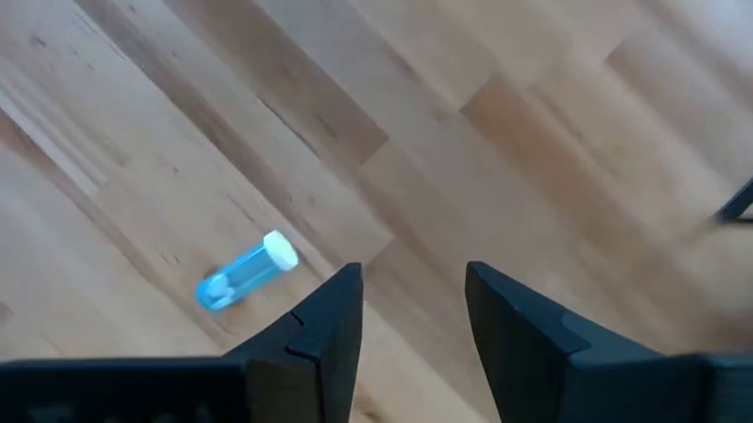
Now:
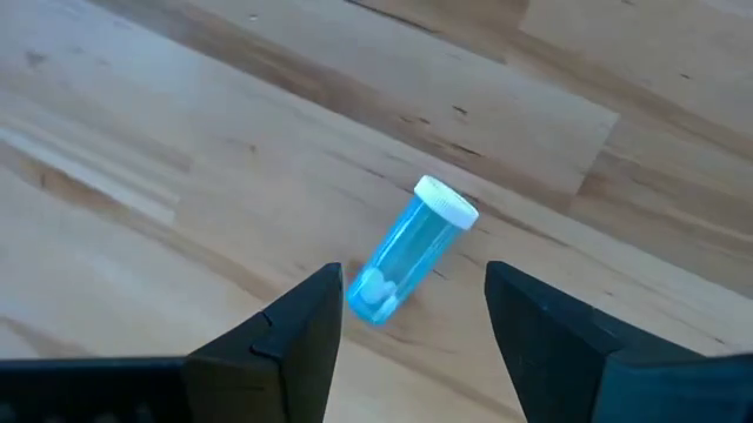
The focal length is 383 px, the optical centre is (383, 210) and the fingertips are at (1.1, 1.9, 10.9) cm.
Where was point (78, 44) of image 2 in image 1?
[75, 47]
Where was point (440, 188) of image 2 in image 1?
[281, 241]
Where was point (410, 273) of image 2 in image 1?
[243, 285]
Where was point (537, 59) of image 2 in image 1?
[363, 190]
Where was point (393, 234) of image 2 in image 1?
[243, 257]
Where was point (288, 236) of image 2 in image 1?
[175, 235]
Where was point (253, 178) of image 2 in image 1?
[168, 189]
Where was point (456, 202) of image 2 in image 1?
[286, 252]
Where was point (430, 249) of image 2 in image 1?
[260, 275]
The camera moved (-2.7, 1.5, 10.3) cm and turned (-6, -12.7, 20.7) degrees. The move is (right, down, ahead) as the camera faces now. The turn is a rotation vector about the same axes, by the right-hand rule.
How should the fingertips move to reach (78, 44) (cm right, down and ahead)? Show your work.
Match in image 1: (75, 47)
Lens distortion: small
Corrected for the turn = (75, 47) rotated by (6, 12.7, -20.7) degrees = (149, 120)
Shift in y = 120 - 44 = 76 px
Pixels from centre = 120 - 210 = -90 px
Depth = (focal length · move down - pixels from centre · move ahead) / shift = (383 · 1.5 - (-90) · 10.3) / 76 = (574.5 - (-927)) / 76 = 1501.5 / 76 = 19.8 cm
Right of the camera ≈ -16.1 cm
Down from the camera ≈ -8.7 cm
From the fingertips = (right, down, depth) - fingertips = (-16.1, -8.7, 19.8) - (1.1, 1.9, 10.9) = (-17.2, -10.6, 8.9) cm
Is that point where the fingertips would close? no
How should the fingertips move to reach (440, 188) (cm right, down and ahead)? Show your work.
Match in image 1: (281, 241)
Lens distortion: small
Corrected for the turn = (281, 241) rotated by (6, 12.7, -20.7) degrees = (377, 219)
Shift in x = 377 - 440 = -63 px
Pixels from centre = 377 - 383 = -6 px
Depth = (focal length · move right - pixels from centre · move ahead) / shift = (383 · (-2.7) - (-6) · 10.3) / (-63) = (-1034.1 - (-61.8)) / (-63) = -972.3 / (-63) = 15.4 cm
Right of the camera = (x - centre x) · depth / focal length = (440 - 383) · 15.4 / 383 = 2.3 cm
Down from the camera = (y - centre y) · depth / focal length = (188 - 210) · 15.4 / 383 = -0.9 cm
From the fingertips = (right, down, depth) - fingertips = (2.3, -0.9, 15.4) - (1.1, 1.9, 10.9) = (1.2, -2.8, 4.5) cm
Is that point where the fingertips would close? no
